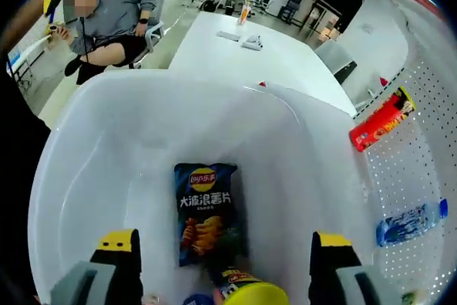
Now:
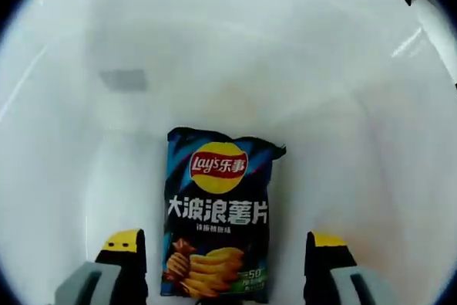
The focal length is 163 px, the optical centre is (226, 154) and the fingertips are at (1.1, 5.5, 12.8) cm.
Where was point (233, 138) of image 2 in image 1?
[208, 165]
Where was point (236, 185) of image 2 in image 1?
[212, 186]
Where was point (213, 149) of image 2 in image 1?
[199, 171]
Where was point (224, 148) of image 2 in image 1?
[204, 170]
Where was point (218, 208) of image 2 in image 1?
[205, 197]
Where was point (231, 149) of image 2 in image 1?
[207, 170]
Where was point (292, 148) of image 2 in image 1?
[239, 165]
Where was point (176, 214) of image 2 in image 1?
[185, 205]
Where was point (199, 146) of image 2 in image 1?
[192, 171]
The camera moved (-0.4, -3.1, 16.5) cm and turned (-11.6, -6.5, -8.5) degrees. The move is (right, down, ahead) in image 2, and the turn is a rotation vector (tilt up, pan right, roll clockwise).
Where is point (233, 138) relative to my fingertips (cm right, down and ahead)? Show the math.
Same point in image 1: (208, 165)
Lens distortion: small
With the camera's turn undone = (208, 165) rotated by (11.6, 6.5, 8.5) degrees = (228, 131)
Shift in y = 131 - 138 = -7 px, too small to triangulate
Depth by eye ~ 17.7 cm
Right of the camera = (x - centre x) * depth / focal length = (233 - 226) * 17.7 / 163 = 0.8 cm
Down from the camera = (y - centre y) * depth / focal length = (138 - 154) * 17.7 / 163 = -1.7 cm
Offset = (right, down, depth) - fingertips = (0.8, -1.7, 17.7) - (1.1, 5.5, 12.8) = (-0.3, -7.2, 4.9) cm
Between the fingers? no
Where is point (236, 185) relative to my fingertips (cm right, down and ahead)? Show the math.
Same point in image 1: (212, 186)
Lens distortion: small
With the camera's turn undone = (212, 186) rotated by (11.6, 6.5, 8.5) degrees = (229, 152)
Shift in y = 152 - 185 = -33 px
Pixels from centre = 152 - 154 = -2 px
Depth = (focal length * move down - pixels from centre * move ahead) / shift = (163 * (-3.1) - (-2) * 16.5) / (-33) = (-505.3 - (-33)) / (-33) = -472.3 / (-33) = 14.3 cm
Right of the camera = (x - centre x) * depth / focal length = (236 - 226) * 14.3 / 163 = 0.9 cm
Down from the camera = (y - centre y) * depth / focal length = (185 - 154) * 14.3 / 163 = 2.7 cm
Offset = (right, down, depth) - fingertips = (0.9, 2.7, 14.3) - (1.1, 5.5, 12.8) = (-0.2, -2.8, 1.5) cm
Between the fingers? no
